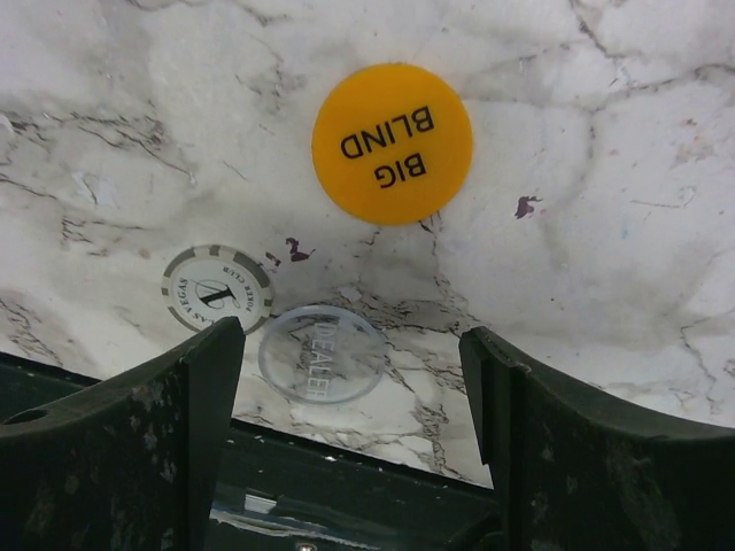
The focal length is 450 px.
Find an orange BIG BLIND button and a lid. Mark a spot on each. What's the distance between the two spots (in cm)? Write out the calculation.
Orange BIG BLIND button: pixel (392, 140), depth ≈ 13.5 cm
Lid: pixel (323, 355), depth ≈ 18.4 cm
Offset in the image plane ≈ 7.7 cm
Depth offset = 18.4 - 13.5 = 4.9 cm
Total distance = √(offset in the image plane² + depth offset²) = √(7.7² + 4.9²) = 9.1 cm
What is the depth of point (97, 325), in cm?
17.5
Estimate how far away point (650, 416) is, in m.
0.075
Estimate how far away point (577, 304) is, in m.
0.171
